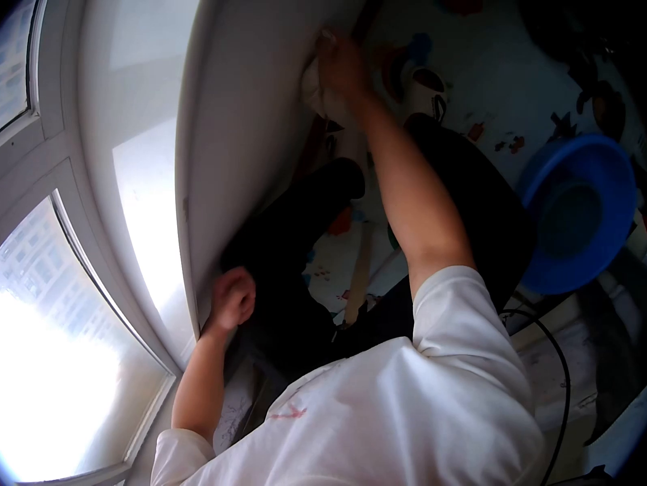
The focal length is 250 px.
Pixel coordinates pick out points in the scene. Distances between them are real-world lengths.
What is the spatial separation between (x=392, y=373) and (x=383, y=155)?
9.44 inches

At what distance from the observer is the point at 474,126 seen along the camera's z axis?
0.542 m

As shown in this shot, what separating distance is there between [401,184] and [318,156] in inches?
20.54

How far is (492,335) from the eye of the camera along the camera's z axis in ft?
0.532

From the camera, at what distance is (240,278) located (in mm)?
333

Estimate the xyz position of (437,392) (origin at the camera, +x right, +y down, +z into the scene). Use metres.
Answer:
(0.087, 0.112, 0.147)

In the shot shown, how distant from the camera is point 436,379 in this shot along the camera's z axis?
0.510 feet

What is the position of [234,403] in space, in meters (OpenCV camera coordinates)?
(-0.395, 0.724, 0.897)

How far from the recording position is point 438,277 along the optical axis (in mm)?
220

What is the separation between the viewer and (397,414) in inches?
6.03

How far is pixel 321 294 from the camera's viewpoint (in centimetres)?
114.4

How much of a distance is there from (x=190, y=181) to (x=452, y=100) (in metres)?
0.683

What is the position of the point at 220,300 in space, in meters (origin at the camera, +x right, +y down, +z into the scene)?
(-0.144, 0.081, 0.321)

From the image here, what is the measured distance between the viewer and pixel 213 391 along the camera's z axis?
12.38 inches

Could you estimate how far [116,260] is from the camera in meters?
0.244
